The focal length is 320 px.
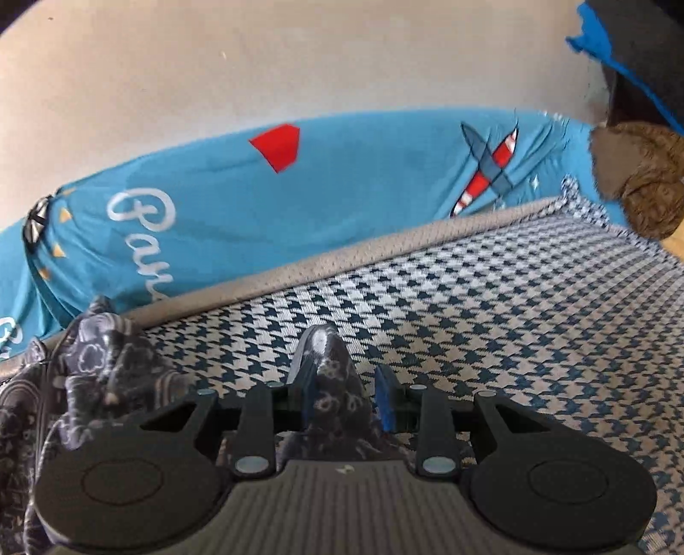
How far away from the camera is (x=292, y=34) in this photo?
1.072 ft

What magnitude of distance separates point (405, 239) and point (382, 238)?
0.028 meters

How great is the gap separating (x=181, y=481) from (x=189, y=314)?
303 millimetres

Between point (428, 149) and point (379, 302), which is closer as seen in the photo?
point (379, 302)

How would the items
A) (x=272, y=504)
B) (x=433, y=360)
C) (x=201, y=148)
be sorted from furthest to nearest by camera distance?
1. (x=201, y=148)
2. (x=433, y=360)
3. (x=272, y=504)

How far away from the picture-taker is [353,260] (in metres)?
0.355

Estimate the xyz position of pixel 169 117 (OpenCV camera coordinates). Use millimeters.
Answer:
(-232, -239, 331)

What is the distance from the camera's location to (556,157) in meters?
0.414

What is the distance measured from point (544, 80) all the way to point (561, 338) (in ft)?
2.020

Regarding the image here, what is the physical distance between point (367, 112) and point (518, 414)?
381 millimetres

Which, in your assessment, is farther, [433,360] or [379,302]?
[379,302]

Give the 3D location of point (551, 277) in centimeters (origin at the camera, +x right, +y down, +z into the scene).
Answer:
(24.4, -2.3, 31.8)

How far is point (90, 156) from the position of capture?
30.7cm

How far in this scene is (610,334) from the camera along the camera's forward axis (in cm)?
23.9

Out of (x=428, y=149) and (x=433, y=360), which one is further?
(x=428, y=149)

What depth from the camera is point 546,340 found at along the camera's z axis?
9.99 inches

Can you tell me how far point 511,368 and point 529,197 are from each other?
326 millimetres

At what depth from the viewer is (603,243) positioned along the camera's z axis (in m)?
0.357

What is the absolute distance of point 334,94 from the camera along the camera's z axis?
1.297ft

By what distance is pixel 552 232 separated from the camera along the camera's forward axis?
1.276ft

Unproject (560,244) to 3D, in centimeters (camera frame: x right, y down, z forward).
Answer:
(29.9, -7.2, 36.4)

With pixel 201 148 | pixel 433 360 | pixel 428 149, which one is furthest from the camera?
pixel 428 149

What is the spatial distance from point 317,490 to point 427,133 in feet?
1.353
